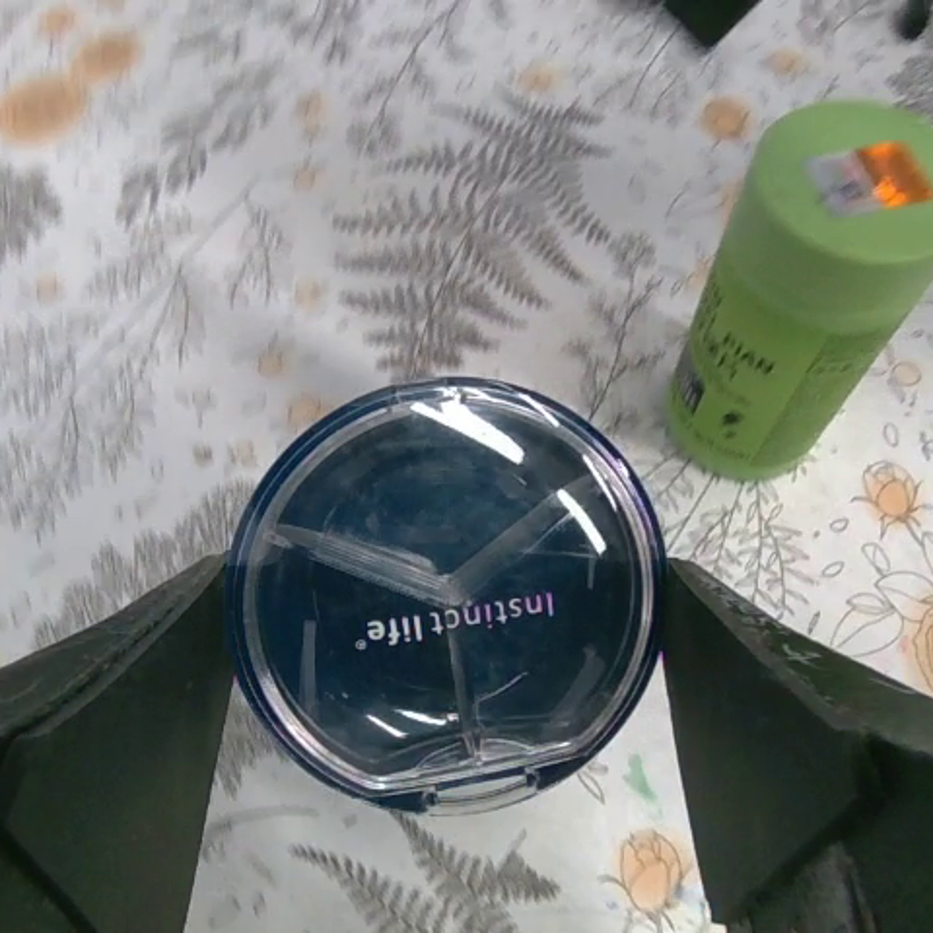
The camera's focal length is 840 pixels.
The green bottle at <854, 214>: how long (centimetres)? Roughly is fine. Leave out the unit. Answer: 11
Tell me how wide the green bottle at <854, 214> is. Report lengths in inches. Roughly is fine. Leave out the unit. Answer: 2
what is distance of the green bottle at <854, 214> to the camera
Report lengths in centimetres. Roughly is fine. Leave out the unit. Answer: 18
